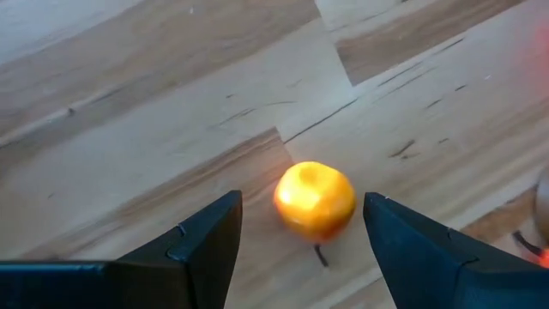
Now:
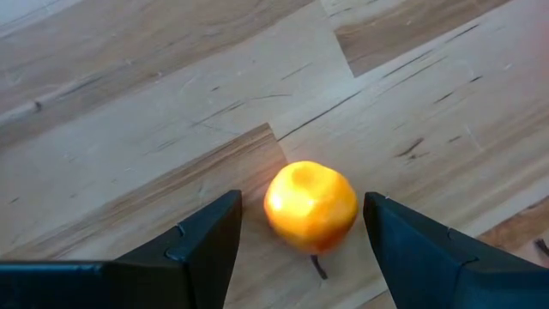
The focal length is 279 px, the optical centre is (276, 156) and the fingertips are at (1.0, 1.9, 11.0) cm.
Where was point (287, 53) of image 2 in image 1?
[293, 65]
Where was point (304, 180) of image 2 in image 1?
[310, 178]
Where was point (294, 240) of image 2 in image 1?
[301, 230]
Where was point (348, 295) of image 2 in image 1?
[347, 282]
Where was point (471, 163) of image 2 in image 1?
[457, 163]
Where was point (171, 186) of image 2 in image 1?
[189, 184]
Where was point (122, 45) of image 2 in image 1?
[146, 57]
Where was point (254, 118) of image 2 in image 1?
[263, 123]
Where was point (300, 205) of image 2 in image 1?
[306, 199]
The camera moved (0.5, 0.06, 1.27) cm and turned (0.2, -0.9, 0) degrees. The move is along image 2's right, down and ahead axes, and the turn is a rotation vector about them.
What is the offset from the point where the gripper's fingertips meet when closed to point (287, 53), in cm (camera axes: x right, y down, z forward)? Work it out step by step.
In image 1: (293, 65)
Lens distortion: small
With the camera's turn undone = (293, 65) rotated by (-0.2, 0.9, 0) degrees = (297, 66)
Disparity in y = 66 - 53 = 13 px
Pixels from centre = 66 - 156 = -90 px
Depth = (focal length * move down - pixels from centre * move ahead) / disparity = (279 * 0.06 - (-90) * 1.27) / 13 = (16.74 - (-114.3)) / 13 = 131.04 / 13 = 10.1 cm
Right of the camera = (x - centre x) * depth / focal length = (287 - 276) * 10.1 / 279 = 0.4 cm
Down from the camera = (y - centre y) * depth / focal length = (53 - 156) * 10.1 / 279 = -3.7 cm
Offset = (right, down, depth) - fingertips = (0.4, -3.7, 10.1) - (1.0, 1.9, 11.0) = (-0.6, -5.6, -0.9) cm
Would the fingertips close on that exact spot? no
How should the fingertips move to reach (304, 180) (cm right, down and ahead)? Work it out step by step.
In image 1: (310, 178)
Lens distortion: small
With the camera's turn undone = (310, 178) rotated by (-0.2, 0.9, 0) degrees = (314, 179)
Disparity in x = 314 - 304 = 10 px
Pixels from centre = 314 - 276 = 38 px
Depth = (focal length * move right - pixels from centre * move ahead) / disparity = (279 * 0.5 - 38 * 1.27) / 10 = (139.5 - 48.26) / 10 = 91.24 / 10 = 9.1 cm
Right of the camera = (x - centre x) * depth / focal length = (304 - 276) * 9.1 / 279 = 0.9 cm
Down from the camera = (y - centre y) * depth / focal length = (180 - 156) * 9.1 / 279 = 0.8 cm
Offset = (right, down, depth) - fingertips = (0.9, 0.8, 9.1) - (1.0, 1.9, 11.0) = (-0.1, -1.1, -1.9) cm
Would the fingertips close on that exact spot? maybe
